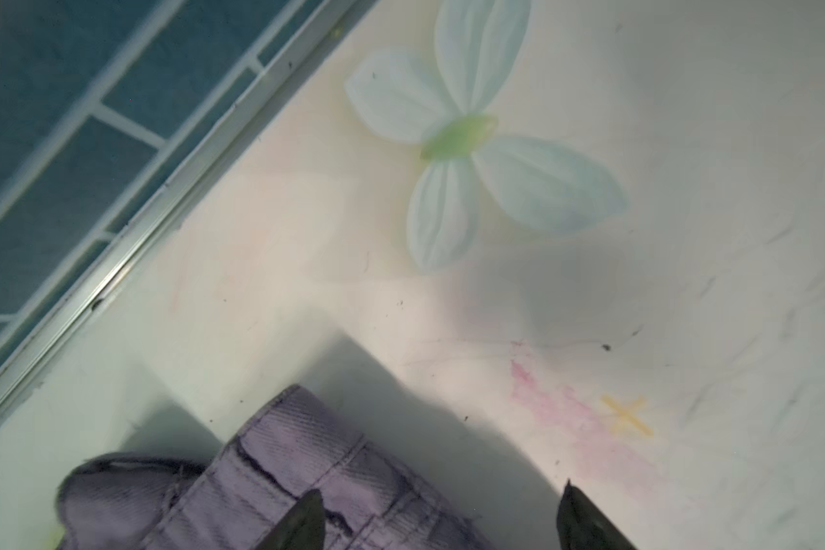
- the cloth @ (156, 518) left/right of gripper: left
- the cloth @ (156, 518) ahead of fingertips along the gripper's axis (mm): 13
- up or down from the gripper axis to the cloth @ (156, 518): down
